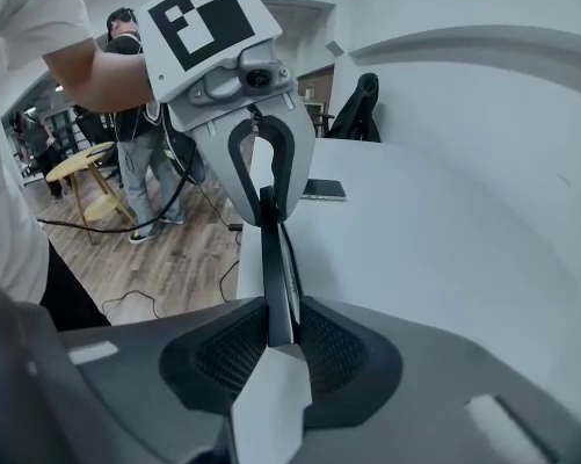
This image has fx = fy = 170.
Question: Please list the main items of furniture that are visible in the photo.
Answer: White table, yellow table, black chair

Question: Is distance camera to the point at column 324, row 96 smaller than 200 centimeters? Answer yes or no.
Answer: No.

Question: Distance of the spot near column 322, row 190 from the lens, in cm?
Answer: Approx. 34.1 centimeters.

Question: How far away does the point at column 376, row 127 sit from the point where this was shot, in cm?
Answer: Approx. 137.0 centimeters.

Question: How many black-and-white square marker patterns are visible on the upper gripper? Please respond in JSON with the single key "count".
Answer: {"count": 1}

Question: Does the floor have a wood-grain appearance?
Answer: Yes, the floor has a wood-grain appearance.

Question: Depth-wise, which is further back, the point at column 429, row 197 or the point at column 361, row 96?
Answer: The point at column 361, row 96.

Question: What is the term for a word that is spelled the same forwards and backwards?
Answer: A palindrome

